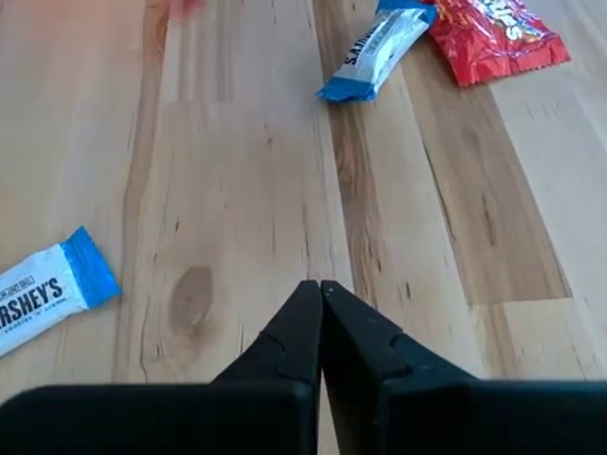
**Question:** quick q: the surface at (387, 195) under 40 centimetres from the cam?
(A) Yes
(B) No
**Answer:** A

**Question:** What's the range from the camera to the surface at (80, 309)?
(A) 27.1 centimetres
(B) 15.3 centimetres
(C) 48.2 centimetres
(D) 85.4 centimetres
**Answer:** B

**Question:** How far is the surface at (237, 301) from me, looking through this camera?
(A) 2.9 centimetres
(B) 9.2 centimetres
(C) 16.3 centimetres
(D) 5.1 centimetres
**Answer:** C

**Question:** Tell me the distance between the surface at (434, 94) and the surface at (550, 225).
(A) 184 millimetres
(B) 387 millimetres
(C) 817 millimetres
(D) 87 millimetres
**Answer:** D

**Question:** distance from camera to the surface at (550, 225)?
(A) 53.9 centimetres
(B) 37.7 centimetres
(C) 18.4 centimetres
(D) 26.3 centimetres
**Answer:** C

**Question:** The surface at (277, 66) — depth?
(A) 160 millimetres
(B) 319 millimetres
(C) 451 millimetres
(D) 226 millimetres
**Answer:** D

